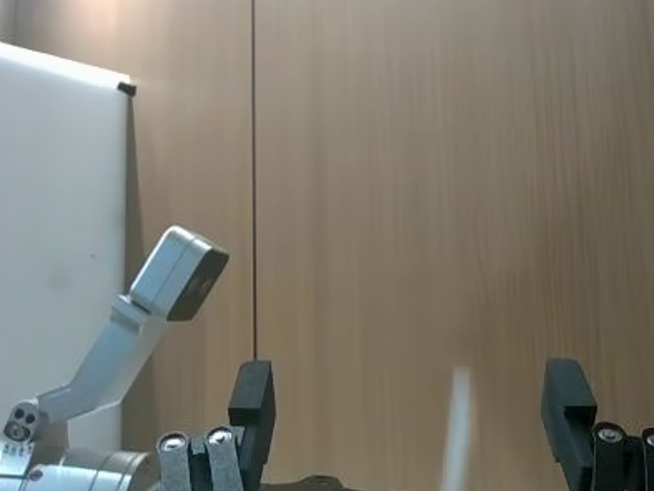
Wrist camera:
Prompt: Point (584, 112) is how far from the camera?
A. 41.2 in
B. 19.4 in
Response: B. 19.4 in

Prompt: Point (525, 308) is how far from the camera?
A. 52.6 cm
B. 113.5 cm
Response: A. 52.6 cm

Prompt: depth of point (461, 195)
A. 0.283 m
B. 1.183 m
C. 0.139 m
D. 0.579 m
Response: D. 0.579 m

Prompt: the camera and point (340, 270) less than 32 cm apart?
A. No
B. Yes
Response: A. No

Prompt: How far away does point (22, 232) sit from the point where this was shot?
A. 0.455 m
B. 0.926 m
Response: B. 0.926 m

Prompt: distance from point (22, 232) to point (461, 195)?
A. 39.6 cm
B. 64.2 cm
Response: B. 64.2 cm

